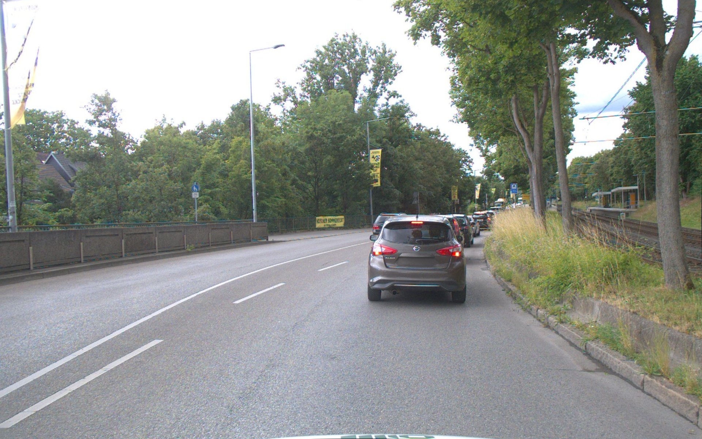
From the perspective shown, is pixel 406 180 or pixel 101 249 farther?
pixel 406 180

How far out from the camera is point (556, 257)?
984cm

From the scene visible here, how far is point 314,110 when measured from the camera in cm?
6506

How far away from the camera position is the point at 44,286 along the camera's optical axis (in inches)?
489

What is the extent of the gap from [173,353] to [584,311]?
18.1 ft

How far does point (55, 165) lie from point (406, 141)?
4578cm

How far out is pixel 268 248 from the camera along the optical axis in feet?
82.9

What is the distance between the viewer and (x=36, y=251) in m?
14.4

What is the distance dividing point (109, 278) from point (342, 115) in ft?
148

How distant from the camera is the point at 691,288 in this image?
7920 mm

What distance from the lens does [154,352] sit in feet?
21.8

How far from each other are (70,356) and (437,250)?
5.84 metres

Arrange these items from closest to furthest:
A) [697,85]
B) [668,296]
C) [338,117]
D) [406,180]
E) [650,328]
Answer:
[650,328], [668,296], [697,85], [338,117], [406,180]

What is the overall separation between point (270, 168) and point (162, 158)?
30.6 feet

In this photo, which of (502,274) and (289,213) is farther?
(289,213)

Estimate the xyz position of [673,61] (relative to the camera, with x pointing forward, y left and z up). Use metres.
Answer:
(7.78, -4.18, 1.94)

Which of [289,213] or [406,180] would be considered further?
[406,180]

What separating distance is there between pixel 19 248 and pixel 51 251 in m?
1.27

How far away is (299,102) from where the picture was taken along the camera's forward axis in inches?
2843

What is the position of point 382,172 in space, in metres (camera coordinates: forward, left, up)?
(66.06, -2.91, 4.67)

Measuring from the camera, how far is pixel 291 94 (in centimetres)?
7710

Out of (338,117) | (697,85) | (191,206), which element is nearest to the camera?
(191,206)

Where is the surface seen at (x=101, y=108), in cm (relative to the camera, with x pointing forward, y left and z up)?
(3290, 1423, 569)
